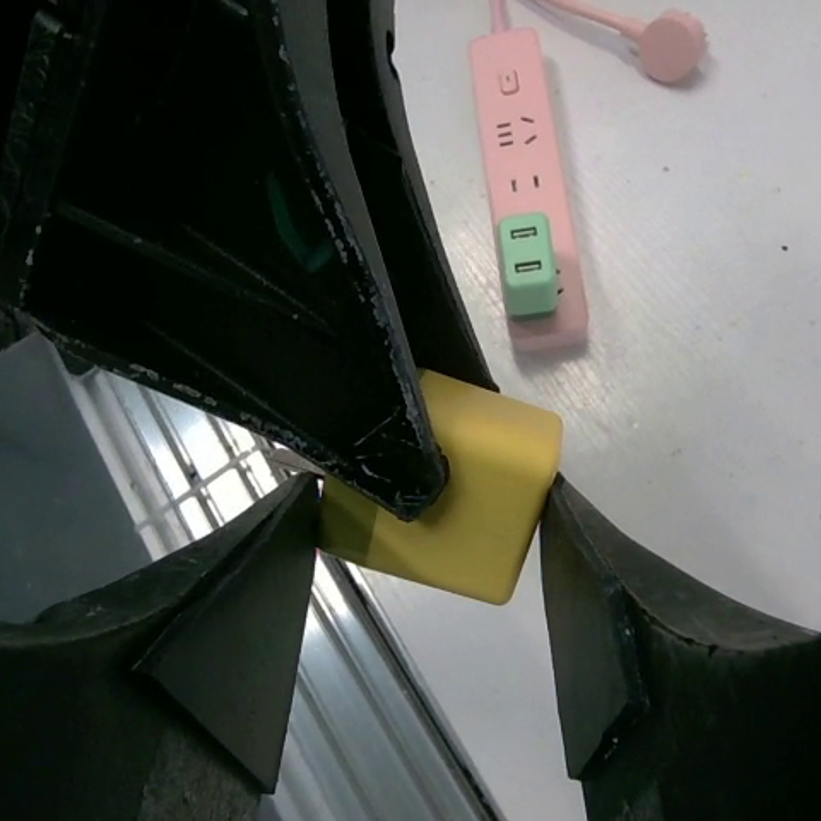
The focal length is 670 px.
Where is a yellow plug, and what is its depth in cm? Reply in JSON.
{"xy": [466, 548], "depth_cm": 14.1}
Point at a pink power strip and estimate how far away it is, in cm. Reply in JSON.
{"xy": [519, 141], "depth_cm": 39.1}
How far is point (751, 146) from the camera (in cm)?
39.4
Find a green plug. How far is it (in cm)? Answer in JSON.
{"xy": [531, 274], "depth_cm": 32.1}
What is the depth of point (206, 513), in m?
0.40
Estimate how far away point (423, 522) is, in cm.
13.9
